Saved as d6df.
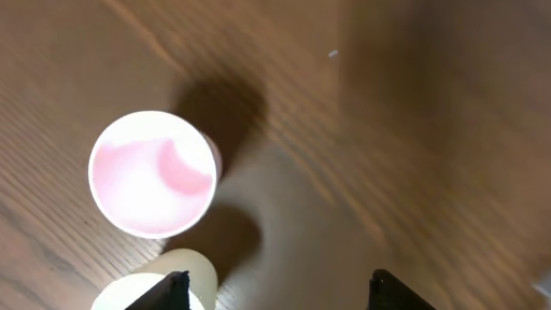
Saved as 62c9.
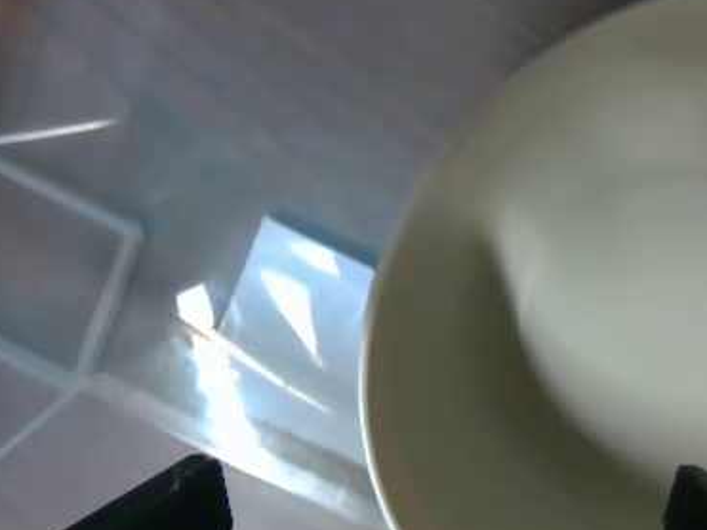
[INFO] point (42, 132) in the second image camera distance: 23 cm
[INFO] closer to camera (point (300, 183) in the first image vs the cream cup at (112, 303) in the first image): The cream cup at (112, 303) in the first image
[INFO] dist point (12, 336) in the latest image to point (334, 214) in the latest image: 14 cm
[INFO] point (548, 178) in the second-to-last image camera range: 29 cm
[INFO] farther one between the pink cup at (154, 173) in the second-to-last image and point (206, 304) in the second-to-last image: The pink cup at (154, 173) in the second-to-last image
